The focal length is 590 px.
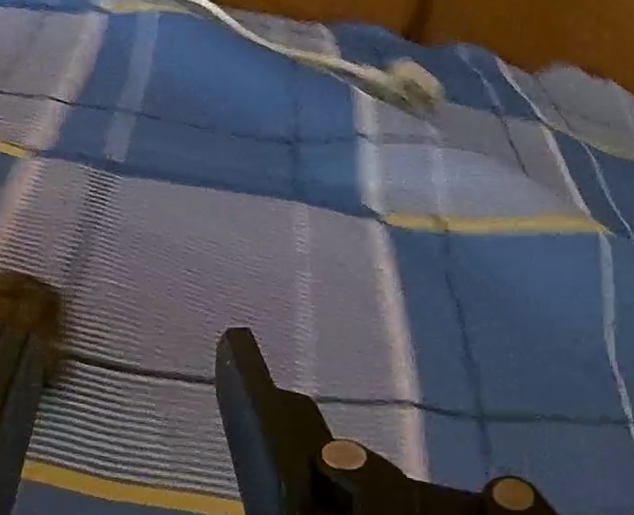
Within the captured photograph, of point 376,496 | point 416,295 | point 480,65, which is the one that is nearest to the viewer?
point 376,496

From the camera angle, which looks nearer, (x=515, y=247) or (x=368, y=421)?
(x=368, y=421)

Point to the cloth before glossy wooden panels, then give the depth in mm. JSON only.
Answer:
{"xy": [235, 142], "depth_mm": 309}

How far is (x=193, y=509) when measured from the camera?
17.0cm

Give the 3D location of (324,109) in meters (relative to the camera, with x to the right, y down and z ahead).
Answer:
(0.006, -0.082, 0.323)

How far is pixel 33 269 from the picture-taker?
0.697 feet

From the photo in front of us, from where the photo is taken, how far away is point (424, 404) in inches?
8.96

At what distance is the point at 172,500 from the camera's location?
170mm

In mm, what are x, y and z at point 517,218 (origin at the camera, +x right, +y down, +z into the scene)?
(111, -18, 305)

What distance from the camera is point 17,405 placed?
8.4 centimetres

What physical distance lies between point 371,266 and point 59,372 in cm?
14.7

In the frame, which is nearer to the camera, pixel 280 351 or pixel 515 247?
pixel 280 351

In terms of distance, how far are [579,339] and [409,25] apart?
31.5 cm

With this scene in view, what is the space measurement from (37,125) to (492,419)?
10.22 inches

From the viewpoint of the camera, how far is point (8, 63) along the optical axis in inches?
11.82

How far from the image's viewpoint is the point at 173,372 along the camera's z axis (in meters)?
0.203

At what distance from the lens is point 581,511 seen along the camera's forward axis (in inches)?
8.34

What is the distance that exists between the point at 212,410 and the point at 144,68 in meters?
0.224
